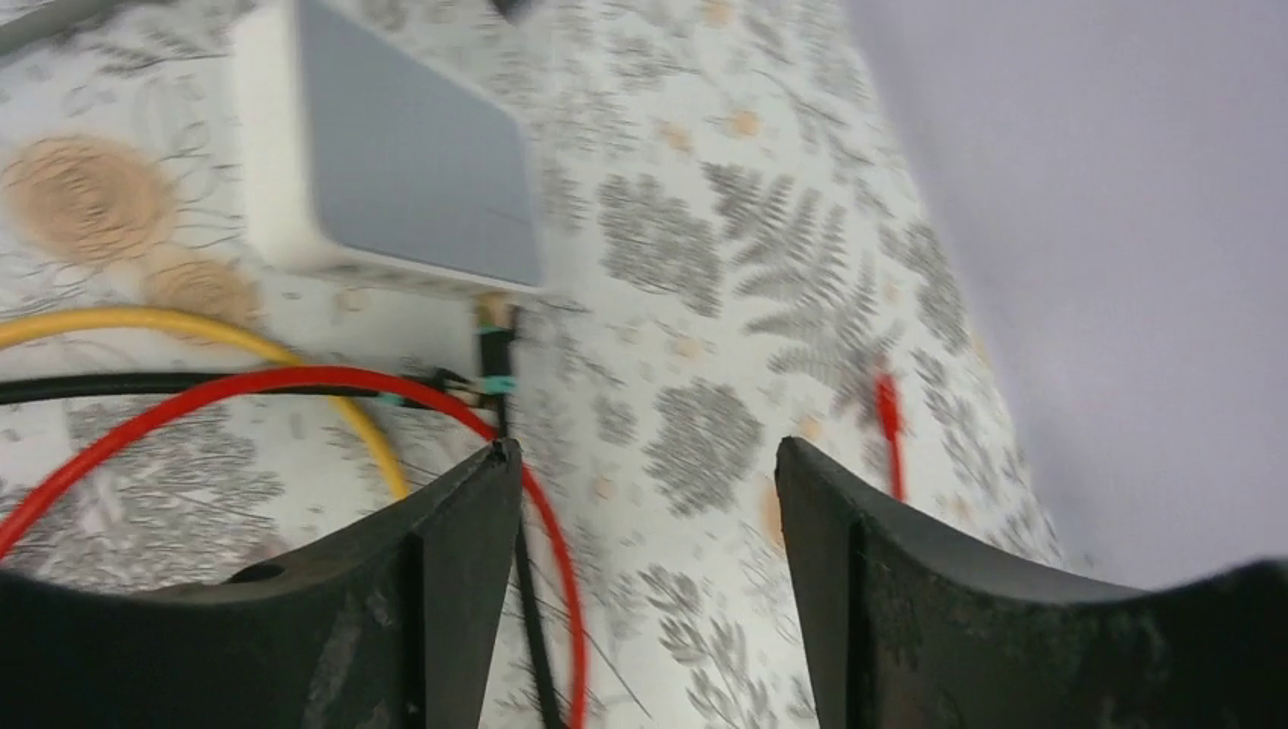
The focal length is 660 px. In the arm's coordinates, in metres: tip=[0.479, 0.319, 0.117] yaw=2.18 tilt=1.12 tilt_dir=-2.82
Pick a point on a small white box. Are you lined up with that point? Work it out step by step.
Small white box: pixel (395, 160)
Spot straight below the gripper: (502, 465)
Error right in the picture ≈ -0.051 m
Error up in the picture ≈ 0.081 m
Picture right, in the arm's axes = (cos(yaw), sin(yaw)) = (cos(2.18), sin(2.18)) = (-0.572, 0.820)
Picture up, in the arm's axes = (-sin(yaw), cos(yaw)) = (-0.820, -0.572)
Move = error right * picture right + error up * picture up = -0.051 * (-0.572, 0.820) + 0.081 * (-0.820, -0.572) = (-0.037, -0.088) m
Goal = tip + move = (0.479, 0.319) + (-0.037, -0.088) = (0.442, 0.231) m
Distance to move = sqrt((-0.037)^2 + (-0.088)^2) = 0.095 m
Lined up (within 0.02 m)? 0.095 >= 0.02, so no
